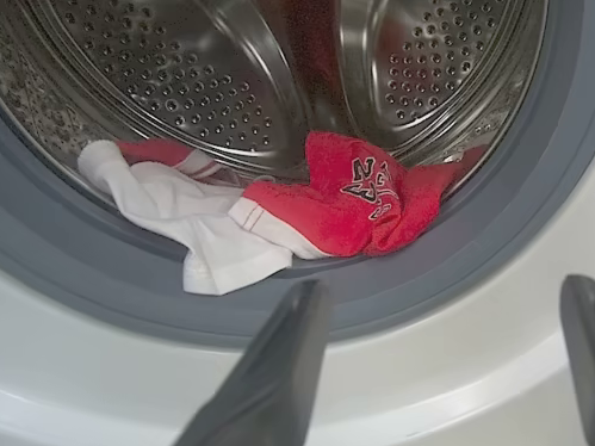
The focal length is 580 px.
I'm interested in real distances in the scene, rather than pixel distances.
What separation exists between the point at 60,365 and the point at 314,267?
14.8cm

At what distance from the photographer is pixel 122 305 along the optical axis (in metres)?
0.329

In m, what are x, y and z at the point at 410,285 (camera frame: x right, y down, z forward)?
(0.063, 0.035, 0.321)

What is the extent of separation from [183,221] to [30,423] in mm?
141

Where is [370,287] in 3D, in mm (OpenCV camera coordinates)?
(41, 37, 328)

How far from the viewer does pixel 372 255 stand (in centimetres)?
34.5

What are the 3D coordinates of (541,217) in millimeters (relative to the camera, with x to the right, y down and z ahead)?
(128, -3, 289)

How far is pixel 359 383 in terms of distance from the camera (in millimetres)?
355

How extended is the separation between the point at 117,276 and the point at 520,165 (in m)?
0.216

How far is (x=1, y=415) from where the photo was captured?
350 millimetres

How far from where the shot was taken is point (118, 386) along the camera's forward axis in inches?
14.35

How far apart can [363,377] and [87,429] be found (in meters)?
0.160

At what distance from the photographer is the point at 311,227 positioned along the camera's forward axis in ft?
1.169

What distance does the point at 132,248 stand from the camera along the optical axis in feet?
1.100

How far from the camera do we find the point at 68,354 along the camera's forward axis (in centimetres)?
35.2

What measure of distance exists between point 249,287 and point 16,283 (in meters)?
0.111

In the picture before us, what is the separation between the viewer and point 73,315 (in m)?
0.335
